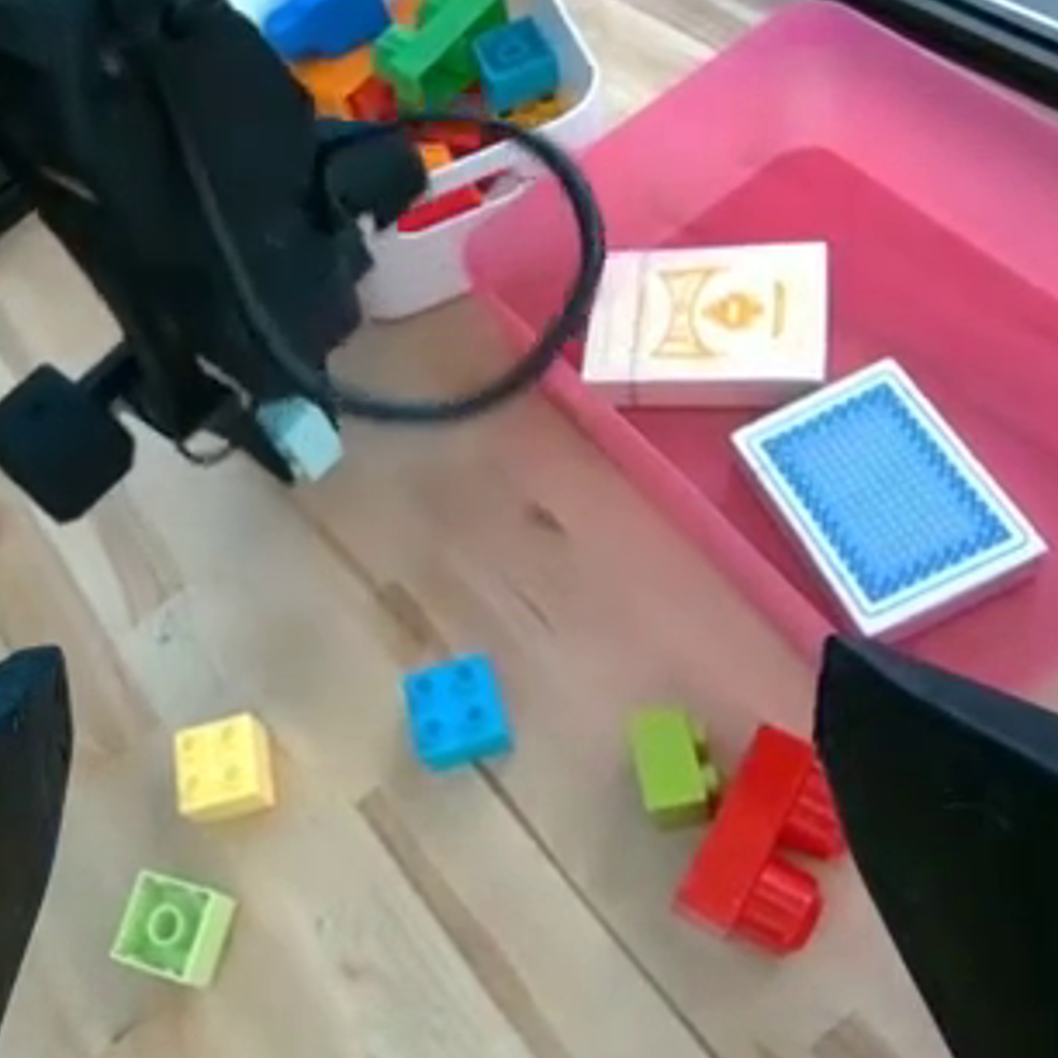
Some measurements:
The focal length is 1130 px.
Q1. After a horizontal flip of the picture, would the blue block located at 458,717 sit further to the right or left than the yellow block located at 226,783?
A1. left

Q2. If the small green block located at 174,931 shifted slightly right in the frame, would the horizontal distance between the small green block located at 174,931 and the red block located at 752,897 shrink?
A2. yes

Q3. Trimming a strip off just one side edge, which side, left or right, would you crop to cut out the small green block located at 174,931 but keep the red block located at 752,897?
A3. left

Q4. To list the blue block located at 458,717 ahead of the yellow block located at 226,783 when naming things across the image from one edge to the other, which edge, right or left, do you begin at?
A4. right

